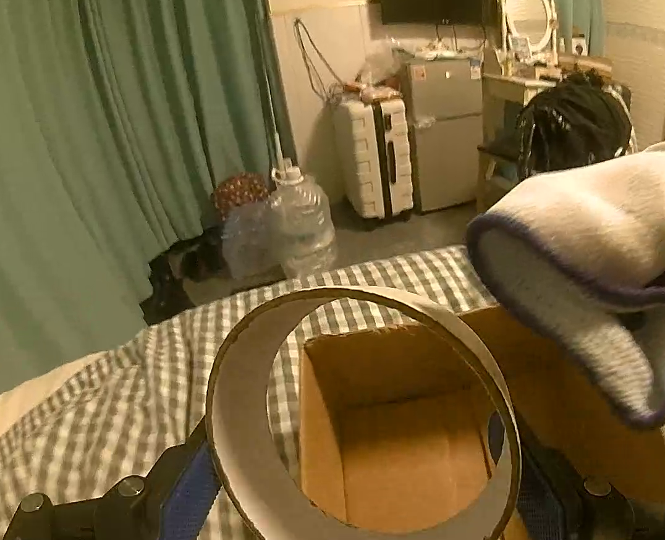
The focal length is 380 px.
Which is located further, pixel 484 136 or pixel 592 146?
pixel 484 136

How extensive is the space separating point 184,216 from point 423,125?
1.389 m

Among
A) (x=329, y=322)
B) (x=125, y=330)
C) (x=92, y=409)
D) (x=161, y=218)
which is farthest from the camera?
(x=161, y=218)

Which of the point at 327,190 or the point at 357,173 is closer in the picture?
the point at 357,173

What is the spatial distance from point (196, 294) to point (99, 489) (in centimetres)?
154.9

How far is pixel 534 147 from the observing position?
113.4 centimetres

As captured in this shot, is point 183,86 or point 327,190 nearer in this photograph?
point 183,86

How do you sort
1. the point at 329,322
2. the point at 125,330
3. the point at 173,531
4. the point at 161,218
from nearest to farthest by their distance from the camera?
1. the point at 173,531
2. the point at 329,322
3. the point at 125,330
4. the point at 161,218

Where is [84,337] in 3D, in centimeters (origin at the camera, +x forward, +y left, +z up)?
(102.4, 80.3, -19.1)

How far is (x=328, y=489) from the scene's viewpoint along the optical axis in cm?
21.2

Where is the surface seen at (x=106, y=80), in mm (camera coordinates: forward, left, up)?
(1506, 1155, 983)

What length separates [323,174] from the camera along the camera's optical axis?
2127 millimetres

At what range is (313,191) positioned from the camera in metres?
1.539

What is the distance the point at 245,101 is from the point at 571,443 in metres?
2.080

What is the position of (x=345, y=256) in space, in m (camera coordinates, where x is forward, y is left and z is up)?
(1.739, -0.057, 0.061)

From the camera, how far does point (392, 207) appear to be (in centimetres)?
185.6

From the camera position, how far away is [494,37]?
180.2 cm

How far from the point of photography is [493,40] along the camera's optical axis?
1813mm

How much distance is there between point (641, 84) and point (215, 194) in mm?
2822

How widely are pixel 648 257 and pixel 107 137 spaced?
2.088 m

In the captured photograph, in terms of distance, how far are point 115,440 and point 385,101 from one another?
163.8 cm

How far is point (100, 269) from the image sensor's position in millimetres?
1250

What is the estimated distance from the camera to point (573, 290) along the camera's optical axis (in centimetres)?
6.5
